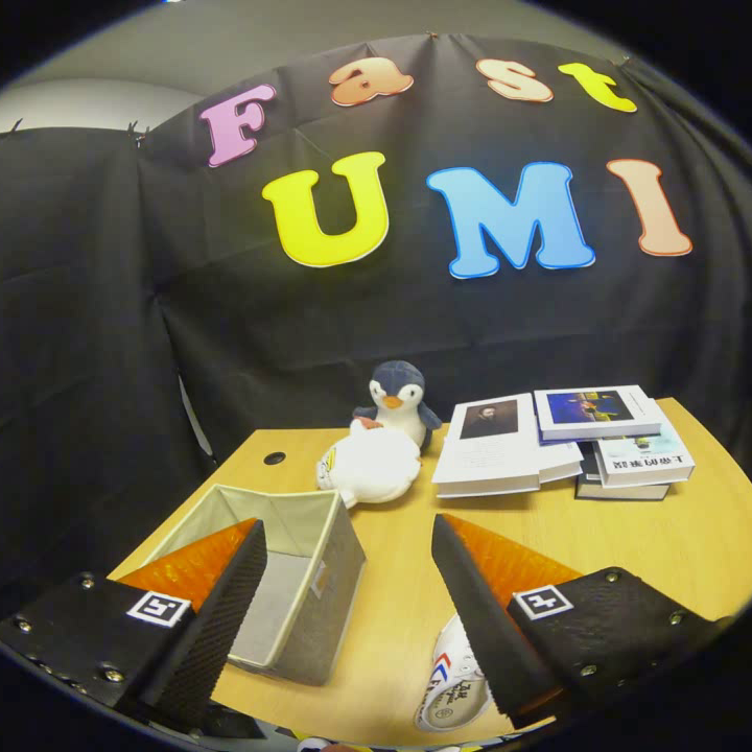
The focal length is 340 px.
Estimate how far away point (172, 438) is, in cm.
109.3
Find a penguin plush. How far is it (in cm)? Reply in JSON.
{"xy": [400, 410], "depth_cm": 64.8}
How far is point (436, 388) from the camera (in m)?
0.879
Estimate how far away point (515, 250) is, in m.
0.653
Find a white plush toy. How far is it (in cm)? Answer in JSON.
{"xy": [367, 466], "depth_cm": 55.1}
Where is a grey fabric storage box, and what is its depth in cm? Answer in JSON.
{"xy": [292, 630], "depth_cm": 20.8}
